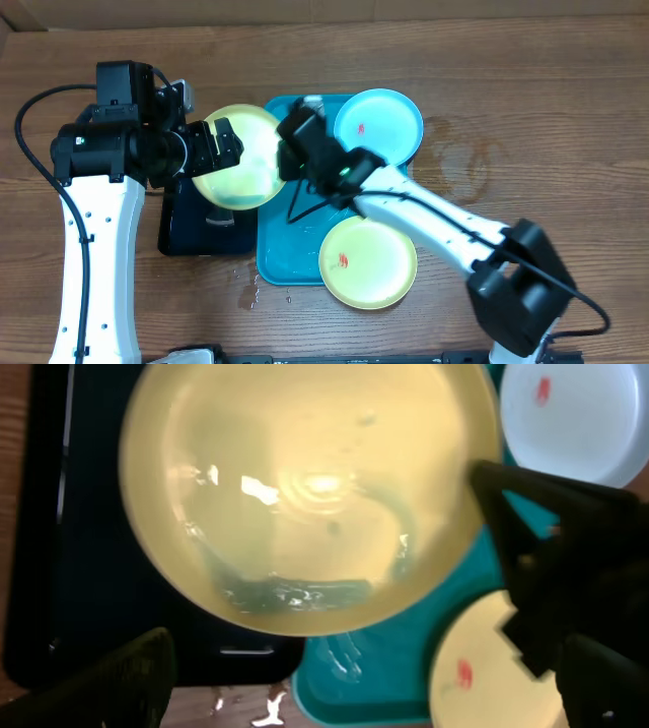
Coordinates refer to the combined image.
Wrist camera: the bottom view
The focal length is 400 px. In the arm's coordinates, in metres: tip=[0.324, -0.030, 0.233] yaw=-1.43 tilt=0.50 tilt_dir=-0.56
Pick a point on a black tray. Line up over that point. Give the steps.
Black tray: pixel (63, 534)
Where the gripper would land: (285, 550)
Gap right in the picture ~ -0.140 m
Gap up in the picture ~ 0.001 m
Picture right, in the arm's axes = (cos(yaw), sin(yaw)) = (cos(-1.43), sin(-1.43)) = (0.140, -0.990)
Picture up, in the arm's axes = (-sin(yaw), cos(yaw)) = (0.990, 0.140)
Move = gap right * picture right + gap up * picture up = -0.140 * (0.140, -0.990) + 0.001 * (0.990, 0.140) = (-0.019, 0.139) m
Goal = tip + move = (0.324, -0.030) + (-0.019, 0.139) = (0.305, 0.109) m
Length of the move = sqrt((-0.019)**2 + 0.139**2) = 0.140 m
Lined up before the move (within 0.02 m)? 0.140 >= 0.02, so no
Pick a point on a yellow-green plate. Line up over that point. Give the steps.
Yellow-green plate: pixel (305, 461)
Where the gripper would land: (285, 550)
Gap right in the picture ~ 0.009 m
Gap up in the picture ~ 0.050 m
Picture right, in the arm's axes = (cos(yaw), sin(yaw)) = (cos(-1.43), sin(-1.43)) = (0.140, -0.990)
Picture up, in the arm's axes = (-sin(yaw), cos(yaw)) = (0.990, 0.140)
Move = gap right * picture right + gap up * picture up = 0.009 * (0.140, -0.990) + 0.050 * (0.990, 0.140) = (0.051, -0.002) m
Goal = tip + move = (0.324, -0.030) + (0.051, -0.002) = (0.375, -0.032) m
Length of the move = sqrt(0.051**2 + (-0.002)**2) = 0.051 m
Lined up before the move (within 0.02 m)? 0.051 >= 0.02, so no
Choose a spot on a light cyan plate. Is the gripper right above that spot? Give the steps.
Light cyan plate: pixel (582, 395)
Where the gripper would land: (285, 550)
Gap right in the picture ~ 0.311 m
Gap up in the picture ~ 0.131 m
Picture right, in the arm's axes = (cos(yaw), sin(yaw)) = (cos(-1.43), sin(-1.43)) = (0.140, -0.990)
Picture up, in the arm's axes = (-sin(yaw), cos(yaw)) = (0.990, 0.140)
Move = gap right * picture right + gap up * picture up = 0.311 * (0.140, -0.990) + 0.131 * (0.990, 0.140) = (0.173, -0.290) m
Goal = tip + move = (0.324, -0.030) + (0.173, -0.290) = (0.497, -0.320) m
Length of the move = sqrt(0.173**2 + (-0.290)**2) = 0.338 m
Lined up (within 0.02 m)? 0.338 >= 0.02, so no
